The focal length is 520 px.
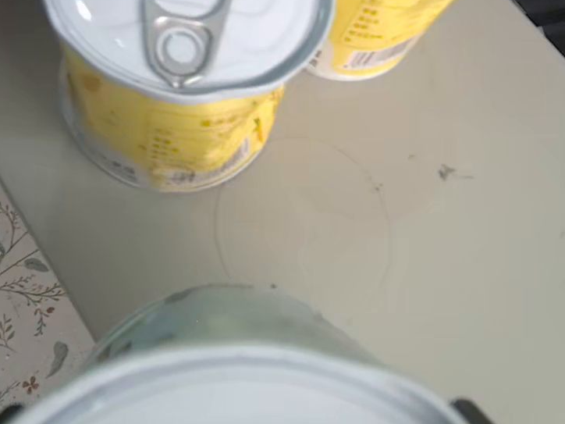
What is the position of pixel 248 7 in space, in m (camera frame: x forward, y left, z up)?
(0.124, 0.009, 0.047)

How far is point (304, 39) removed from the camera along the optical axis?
12.7 centimetres

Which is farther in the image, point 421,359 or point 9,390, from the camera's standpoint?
point 9,390

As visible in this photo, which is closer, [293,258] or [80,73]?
[80,73]

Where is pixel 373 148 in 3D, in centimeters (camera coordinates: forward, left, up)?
(19.3, -3.2, 2.2)

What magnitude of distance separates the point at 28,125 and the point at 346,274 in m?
0.112

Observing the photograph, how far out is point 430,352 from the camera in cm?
17.9

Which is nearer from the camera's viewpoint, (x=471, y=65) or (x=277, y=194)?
(x=277, y=194)

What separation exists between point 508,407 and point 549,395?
0.052 feet

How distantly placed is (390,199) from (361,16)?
6.1 centimetres

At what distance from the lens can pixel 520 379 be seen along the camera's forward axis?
0.184m

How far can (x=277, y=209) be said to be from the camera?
177 millimetres

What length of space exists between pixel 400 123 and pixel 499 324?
71 mm

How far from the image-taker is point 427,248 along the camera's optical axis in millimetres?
188

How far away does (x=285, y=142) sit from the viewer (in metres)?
0.184

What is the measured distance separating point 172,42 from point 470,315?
5.11 inches

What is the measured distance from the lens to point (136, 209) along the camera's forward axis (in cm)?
16.3

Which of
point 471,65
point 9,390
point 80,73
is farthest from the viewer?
point 9,390

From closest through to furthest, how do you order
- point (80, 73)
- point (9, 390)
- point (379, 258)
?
point (80, 73) < point (379, 258) < point (9, 390)

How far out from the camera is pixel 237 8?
0.123 m

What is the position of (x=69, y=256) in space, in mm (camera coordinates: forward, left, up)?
(154, 64, -12)

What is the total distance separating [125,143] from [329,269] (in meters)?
0.077

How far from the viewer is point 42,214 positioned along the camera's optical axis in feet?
0.508
